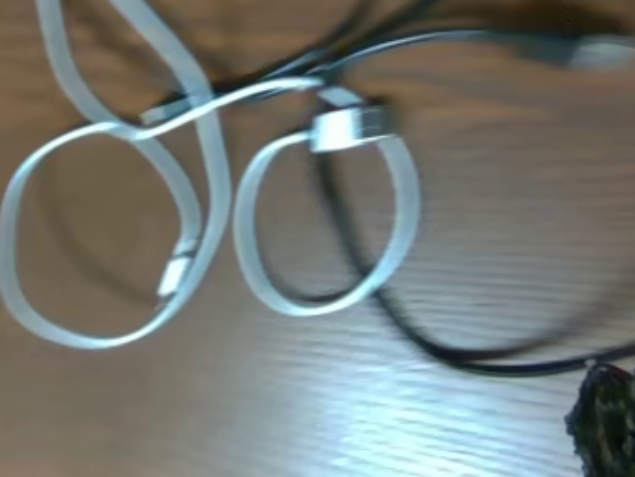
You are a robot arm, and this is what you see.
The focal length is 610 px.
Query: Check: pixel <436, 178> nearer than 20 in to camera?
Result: yep
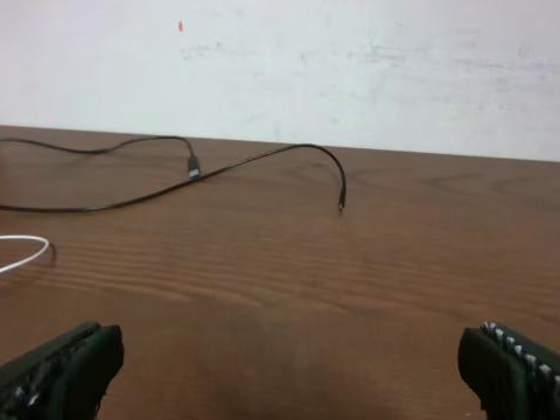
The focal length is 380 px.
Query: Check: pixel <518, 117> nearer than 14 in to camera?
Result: nope
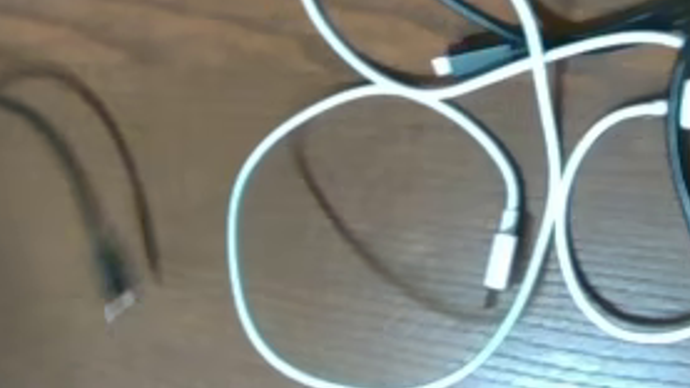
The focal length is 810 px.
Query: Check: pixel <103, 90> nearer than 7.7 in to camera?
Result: nope
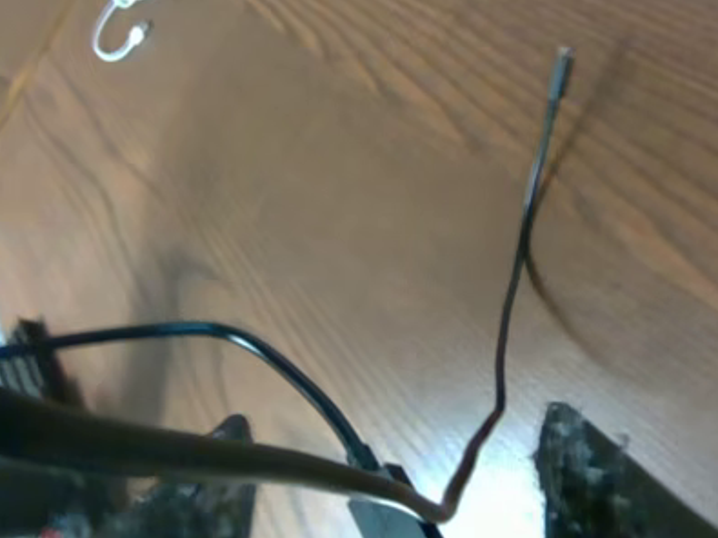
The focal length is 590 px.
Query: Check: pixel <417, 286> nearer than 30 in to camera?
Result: yep
